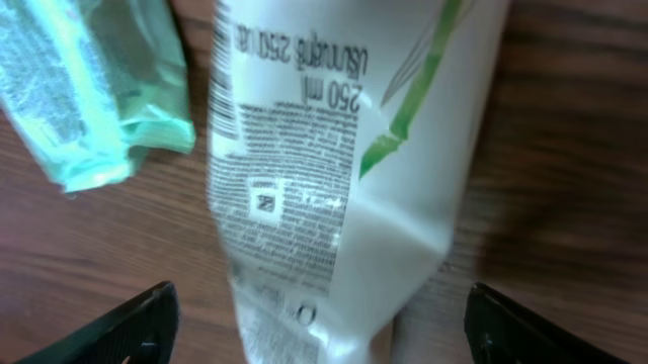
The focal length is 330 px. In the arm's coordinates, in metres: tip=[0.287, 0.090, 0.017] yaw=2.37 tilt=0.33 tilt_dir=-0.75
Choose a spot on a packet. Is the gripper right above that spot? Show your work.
Packet: pixel (93, 69)
Spot straight below the gripper: (345, 246)
Offset right in the image: about -0.068 m
Offset up in the image: about 0.061 m
Image right, in the arm's axes = (cos(yaw), sin(yaw)) = (cos(2.37), sin(2.37)) = (-0.717, 0.697)
Image up, in the arm's axes = (-sin(yaw), cos(yaw)) = (-0.697, -0.717)
Move = offset right * image right + offset up * image up = -0.068 * (-0.717, 0.697) + 0.061 * (-0.697, -0.717) = (0.006, -0.091) m
New position = tip + move = (0.287, 0.090) + (0.006, -0.091) = (0.293, -0.001) m
Distance to move = sqrt(0.006^2 + (-0.091)^2) = 0.091 m
Lined up (within 0.02 m)? 0.091 >= 0.02, so no
